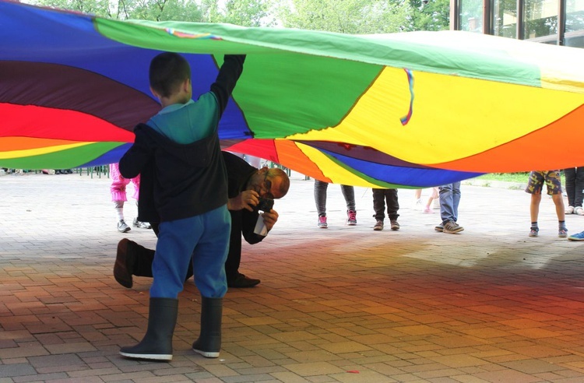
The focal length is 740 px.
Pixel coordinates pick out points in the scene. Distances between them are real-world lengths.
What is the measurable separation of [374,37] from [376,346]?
5.60ft

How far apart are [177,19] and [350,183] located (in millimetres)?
40533

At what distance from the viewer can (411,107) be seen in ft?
16.0

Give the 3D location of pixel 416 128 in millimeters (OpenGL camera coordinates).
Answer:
(891, 452, -5242)

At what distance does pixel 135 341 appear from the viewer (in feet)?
13.4

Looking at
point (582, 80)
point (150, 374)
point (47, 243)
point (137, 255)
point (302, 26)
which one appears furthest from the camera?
point (302, 26)

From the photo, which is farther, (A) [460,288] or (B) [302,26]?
(B) [302,26]

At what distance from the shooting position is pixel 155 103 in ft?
18.2

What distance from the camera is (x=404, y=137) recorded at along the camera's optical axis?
554 centimetres

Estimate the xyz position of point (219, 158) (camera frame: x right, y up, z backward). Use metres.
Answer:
(-0.38, 0.17, -3.83)

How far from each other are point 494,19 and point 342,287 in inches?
776

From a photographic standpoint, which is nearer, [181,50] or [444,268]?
[181,50]

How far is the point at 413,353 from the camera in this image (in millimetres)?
3967

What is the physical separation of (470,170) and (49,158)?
3998 millimetres

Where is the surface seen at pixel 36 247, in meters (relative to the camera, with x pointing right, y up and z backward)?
(-2.73, -0.60, -7.86)

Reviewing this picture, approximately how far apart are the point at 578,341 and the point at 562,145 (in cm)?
185

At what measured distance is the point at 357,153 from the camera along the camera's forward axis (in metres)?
6.60

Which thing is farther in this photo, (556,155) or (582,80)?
(556,155)

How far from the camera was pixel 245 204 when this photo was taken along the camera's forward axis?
4516 mm

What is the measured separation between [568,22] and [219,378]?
63.9 ft

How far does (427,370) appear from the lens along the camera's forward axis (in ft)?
11.9

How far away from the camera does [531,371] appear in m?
3.62

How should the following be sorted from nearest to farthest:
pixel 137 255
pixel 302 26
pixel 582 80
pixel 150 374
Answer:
pixel 150 374
pixel 582 80
pixel 137 255
pixel 302 26
